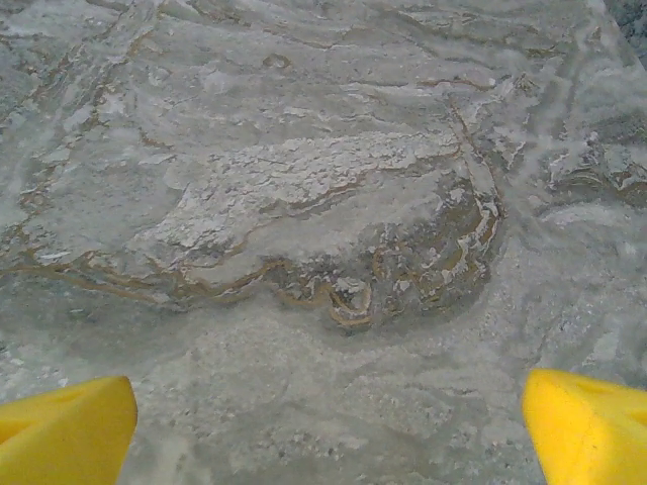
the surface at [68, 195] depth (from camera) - 7 inches
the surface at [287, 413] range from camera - 6 inches
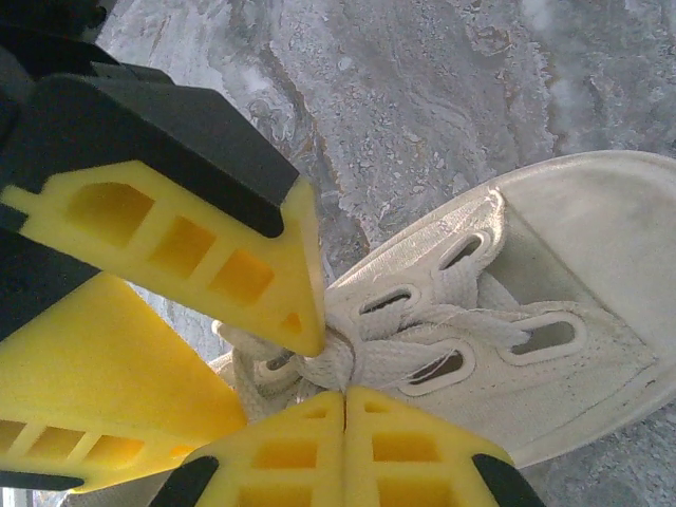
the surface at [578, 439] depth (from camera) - 5 inches
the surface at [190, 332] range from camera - 10 inches
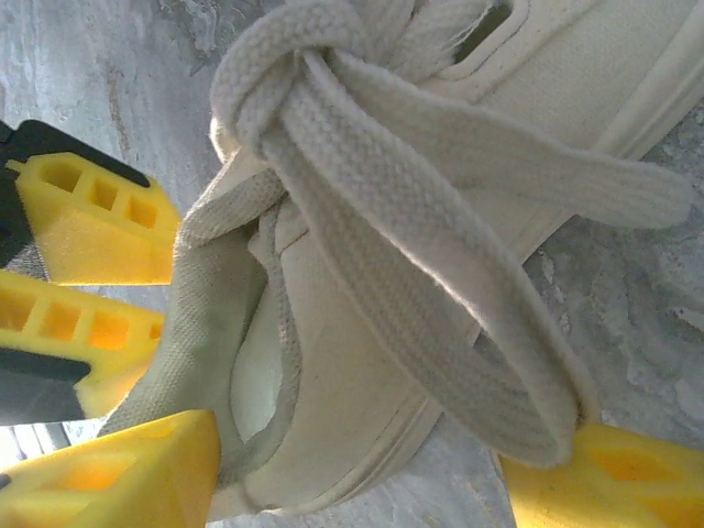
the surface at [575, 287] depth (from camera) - 5 inches
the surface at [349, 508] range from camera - 7 inches
